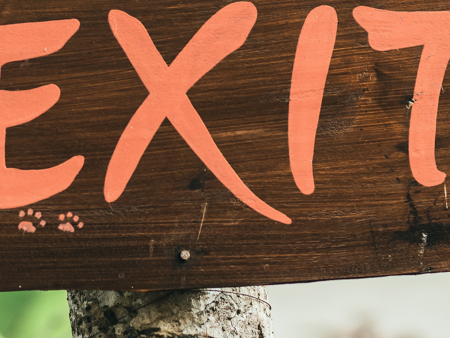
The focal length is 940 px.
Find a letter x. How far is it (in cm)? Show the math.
Location: (177, 100)
Endpoints: (120, 195), (210, 17)
Span in pixels = √((210 - 120)² + (195 - 17)²) = 199 px
Actual span ≈ 11.1 cm
Distance = focal length × actual span / span in pixels = 940 × 11.1 / 199 = 52.4 cm
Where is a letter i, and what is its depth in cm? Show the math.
Location: (308, 91)
Endpoints: (300, 191), (320, 6)
Span in pixels = √((320 - 300)² + (191 - 6)²) = 186 px
Actual span ≈ 10.5 cm
Distance = focal length × actual span / span in pixels = 940 × 10.5 / 186 = 53.1 cm
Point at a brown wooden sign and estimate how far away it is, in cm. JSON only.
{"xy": [196, 110], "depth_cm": 52.5}
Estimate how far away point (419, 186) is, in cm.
53.3
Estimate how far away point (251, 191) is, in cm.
52.4
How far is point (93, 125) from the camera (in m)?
0.521
